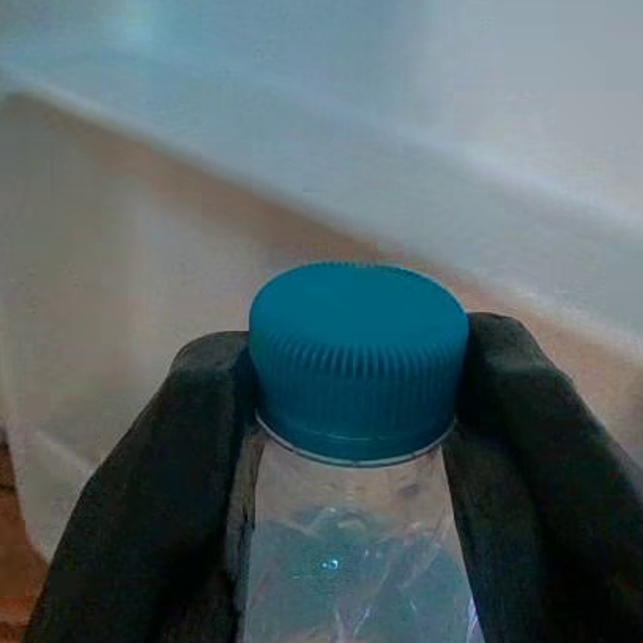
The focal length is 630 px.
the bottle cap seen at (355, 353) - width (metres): 0.03
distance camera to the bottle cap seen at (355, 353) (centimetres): 8
